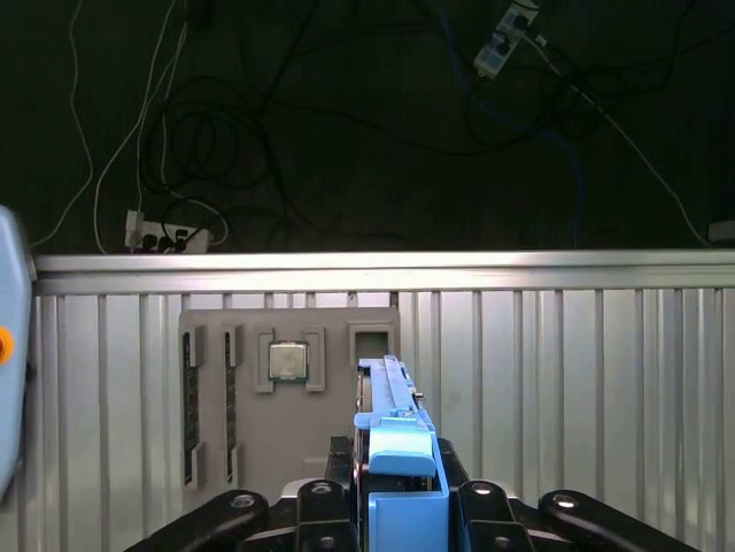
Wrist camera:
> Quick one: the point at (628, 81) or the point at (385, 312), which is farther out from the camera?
The point at (628, 81)
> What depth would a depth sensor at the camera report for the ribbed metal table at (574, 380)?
0.441 m
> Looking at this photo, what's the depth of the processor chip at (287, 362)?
0.415 m
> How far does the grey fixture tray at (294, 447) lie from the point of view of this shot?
0.426 m
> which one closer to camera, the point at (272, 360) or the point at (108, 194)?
The point at (272, 360)
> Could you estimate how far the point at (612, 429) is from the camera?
0.442 m
